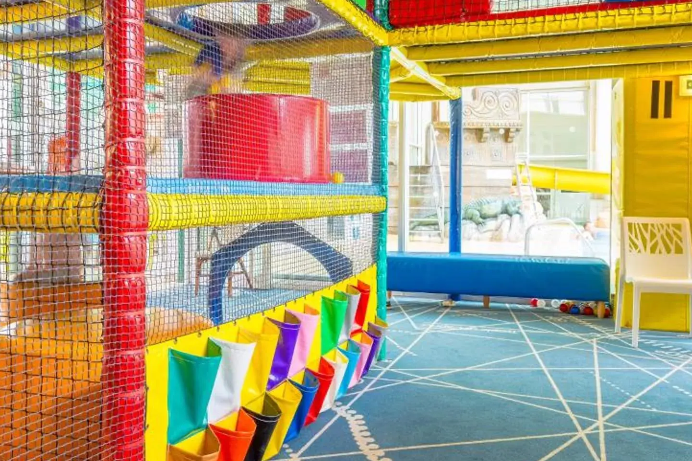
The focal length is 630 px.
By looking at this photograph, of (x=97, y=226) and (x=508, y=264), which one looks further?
(x=508, y=264)

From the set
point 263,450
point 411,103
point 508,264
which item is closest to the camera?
point 263,450

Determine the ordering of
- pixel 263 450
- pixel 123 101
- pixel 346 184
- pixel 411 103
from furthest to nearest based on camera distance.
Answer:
pixel 411 103 → pixel 346 184 → pixel 263 450 → pixel 123 101

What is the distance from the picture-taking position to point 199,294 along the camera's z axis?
4.03 meters

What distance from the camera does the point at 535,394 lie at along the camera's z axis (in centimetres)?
352

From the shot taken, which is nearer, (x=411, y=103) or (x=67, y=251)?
(x=67, y=251)

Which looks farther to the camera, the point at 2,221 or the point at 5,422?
the point at 5,422

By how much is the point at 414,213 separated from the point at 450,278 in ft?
12.4

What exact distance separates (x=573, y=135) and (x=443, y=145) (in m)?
2.85

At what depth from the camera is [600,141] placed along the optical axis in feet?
39.7

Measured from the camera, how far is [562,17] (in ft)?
10.5

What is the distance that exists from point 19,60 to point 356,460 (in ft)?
6.60

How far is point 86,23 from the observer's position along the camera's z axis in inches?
106

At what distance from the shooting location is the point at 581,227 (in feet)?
32.7

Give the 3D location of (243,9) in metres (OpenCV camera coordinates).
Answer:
(-0.55, -1.19, 3.30)

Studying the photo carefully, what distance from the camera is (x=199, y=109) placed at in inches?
98.6

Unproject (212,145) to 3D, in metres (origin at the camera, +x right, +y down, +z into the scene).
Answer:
(-0.54, -0.35, 2.48)

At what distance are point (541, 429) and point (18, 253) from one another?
252 centimetres

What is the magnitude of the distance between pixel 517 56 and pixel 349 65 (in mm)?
1118

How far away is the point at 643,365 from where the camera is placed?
13.7 feet

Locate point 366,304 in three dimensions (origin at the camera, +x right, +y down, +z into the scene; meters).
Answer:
(0.12, 0.44, 3.85)

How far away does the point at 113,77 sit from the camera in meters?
1.55

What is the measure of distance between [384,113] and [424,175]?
5.87 m
